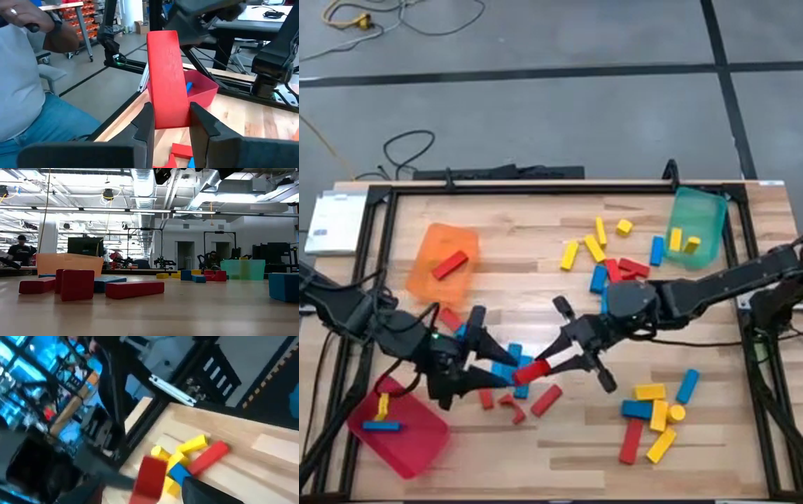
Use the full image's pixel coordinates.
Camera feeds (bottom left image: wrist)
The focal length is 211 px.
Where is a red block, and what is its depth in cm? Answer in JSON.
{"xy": [147, 486], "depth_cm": 12.4}
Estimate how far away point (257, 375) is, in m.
1.54
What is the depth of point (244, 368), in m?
1.67
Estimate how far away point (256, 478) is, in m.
0.35
